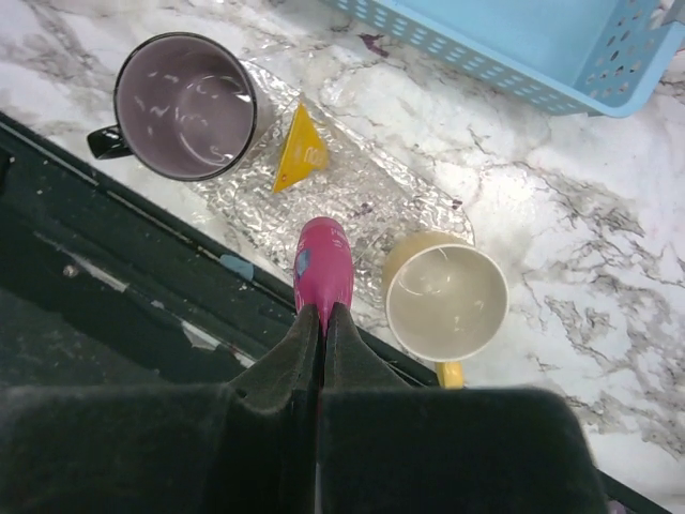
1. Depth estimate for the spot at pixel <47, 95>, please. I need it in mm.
Maybe 343 mm.
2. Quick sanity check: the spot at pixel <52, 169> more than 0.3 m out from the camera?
Yes
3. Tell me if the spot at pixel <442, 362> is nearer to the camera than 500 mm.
Yes
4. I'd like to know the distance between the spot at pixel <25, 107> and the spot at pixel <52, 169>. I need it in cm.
Close to 5.3 cm.
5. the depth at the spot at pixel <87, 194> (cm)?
That's 36.1 cm.
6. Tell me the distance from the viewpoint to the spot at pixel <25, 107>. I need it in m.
Estimated at 0.344 m.
